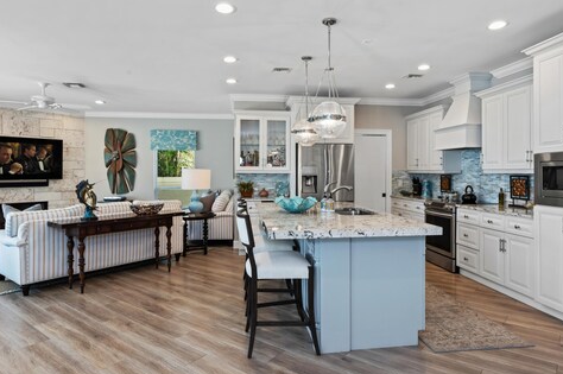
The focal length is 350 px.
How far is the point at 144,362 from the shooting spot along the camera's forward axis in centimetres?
239

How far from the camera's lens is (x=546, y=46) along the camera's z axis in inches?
119

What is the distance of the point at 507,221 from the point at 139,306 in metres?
3.74

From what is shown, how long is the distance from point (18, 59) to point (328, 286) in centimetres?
436

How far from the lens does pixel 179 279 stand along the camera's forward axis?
426 cm

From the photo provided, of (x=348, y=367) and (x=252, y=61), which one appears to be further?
(x=252, y=61)

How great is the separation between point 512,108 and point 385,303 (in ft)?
9.40

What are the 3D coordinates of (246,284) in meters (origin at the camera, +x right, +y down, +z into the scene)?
(-0.30, 0.86, 3.12)

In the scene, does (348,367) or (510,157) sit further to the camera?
(510,157)

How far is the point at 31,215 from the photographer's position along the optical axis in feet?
12.8

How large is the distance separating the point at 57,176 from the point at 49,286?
4127 millimetres

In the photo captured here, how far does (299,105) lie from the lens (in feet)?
18.3

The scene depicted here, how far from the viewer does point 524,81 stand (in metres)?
3.68

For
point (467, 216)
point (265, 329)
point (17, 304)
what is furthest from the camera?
point (467, 216)

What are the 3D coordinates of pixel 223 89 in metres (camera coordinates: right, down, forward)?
(-0.89, -1.53, 5.57)

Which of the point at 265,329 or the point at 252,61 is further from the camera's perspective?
the point at 252,61

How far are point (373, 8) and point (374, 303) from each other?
2.26 meters

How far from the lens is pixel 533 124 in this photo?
319cm

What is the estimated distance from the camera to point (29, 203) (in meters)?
7.19

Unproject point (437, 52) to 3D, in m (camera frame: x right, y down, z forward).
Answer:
(1.71, -1.46, 3.78)

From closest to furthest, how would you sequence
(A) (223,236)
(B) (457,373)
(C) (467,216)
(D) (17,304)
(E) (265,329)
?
(B) (457,373) → (E) (265,329) → (D) (17,304) → (C) (467,216) → (A) (223,236)

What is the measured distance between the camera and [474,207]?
4.08m

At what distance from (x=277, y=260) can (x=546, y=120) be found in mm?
2680
